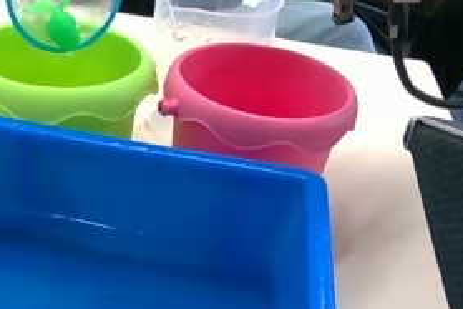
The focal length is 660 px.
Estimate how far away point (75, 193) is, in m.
0.34
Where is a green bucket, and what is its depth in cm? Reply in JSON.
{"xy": [92, 88], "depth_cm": 36.3}
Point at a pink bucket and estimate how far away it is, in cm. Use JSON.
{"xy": [258, 92], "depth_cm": 41.7}
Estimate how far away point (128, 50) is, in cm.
40.8
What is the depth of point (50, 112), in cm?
35.5
